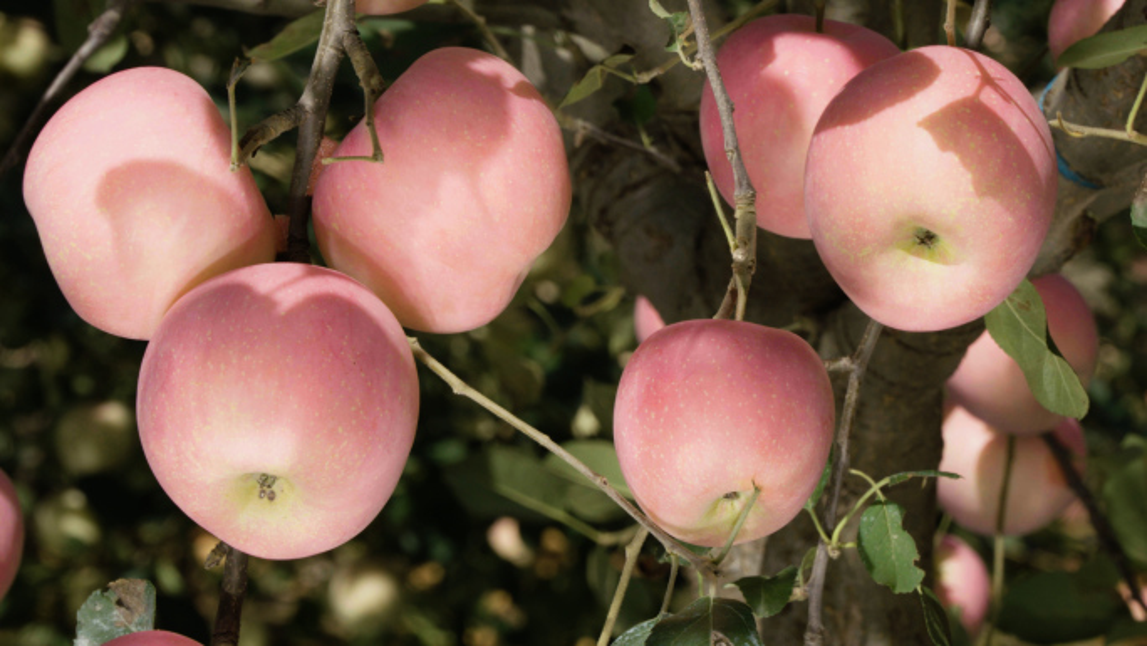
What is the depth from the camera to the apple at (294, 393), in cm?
110.6
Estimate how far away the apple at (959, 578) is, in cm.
175.8
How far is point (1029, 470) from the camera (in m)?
1.675
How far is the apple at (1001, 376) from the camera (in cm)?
147.5
